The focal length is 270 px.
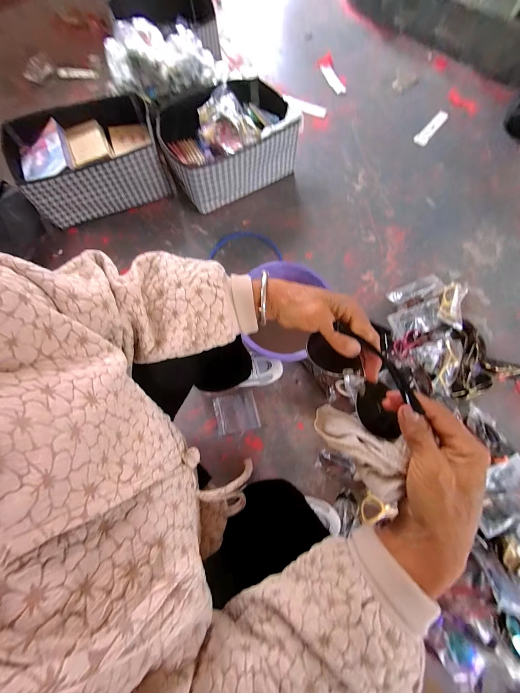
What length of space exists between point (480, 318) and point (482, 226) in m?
0.404

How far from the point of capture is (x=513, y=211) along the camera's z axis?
104.3 cm

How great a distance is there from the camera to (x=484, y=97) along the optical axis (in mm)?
1394

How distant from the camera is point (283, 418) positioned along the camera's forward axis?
757 millimetres

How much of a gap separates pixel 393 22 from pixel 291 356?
7.323ft

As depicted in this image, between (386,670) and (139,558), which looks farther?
(386,670)

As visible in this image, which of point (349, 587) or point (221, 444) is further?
point (221, 444)

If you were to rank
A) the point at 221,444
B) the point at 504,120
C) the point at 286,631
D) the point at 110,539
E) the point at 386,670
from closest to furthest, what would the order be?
the point at 110,539 < the point at 386,670 < the point at 286,631 < the point at 221,444 < the point at 504,120

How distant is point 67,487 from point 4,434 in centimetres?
4.1

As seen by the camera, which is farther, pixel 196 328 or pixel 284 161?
pixel 284 161

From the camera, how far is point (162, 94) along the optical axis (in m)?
1.036

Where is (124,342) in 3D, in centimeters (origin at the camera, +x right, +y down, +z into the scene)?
(-14.7, -0.4, 29.4)

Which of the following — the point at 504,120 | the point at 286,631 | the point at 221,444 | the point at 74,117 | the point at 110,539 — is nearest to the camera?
the point at 110,539

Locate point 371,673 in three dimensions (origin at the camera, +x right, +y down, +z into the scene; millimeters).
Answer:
(74, 216, 179)

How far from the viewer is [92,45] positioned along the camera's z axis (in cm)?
128.4

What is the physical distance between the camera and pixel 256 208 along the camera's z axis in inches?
40.40

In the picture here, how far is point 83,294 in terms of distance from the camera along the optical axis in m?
0.237

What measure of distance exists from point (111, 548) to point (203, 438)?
0.584 metres

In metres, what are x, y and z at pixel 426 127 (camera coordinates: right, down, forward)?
(0.765, -1.008, 1.246)

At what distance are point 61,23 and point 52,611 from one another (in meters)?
2.404

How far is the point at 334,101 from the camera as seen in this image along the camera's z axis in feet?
4.470

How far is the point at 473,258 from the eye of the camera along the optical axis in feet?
3.200

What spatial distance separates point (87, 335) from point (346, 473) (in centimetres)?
69.6
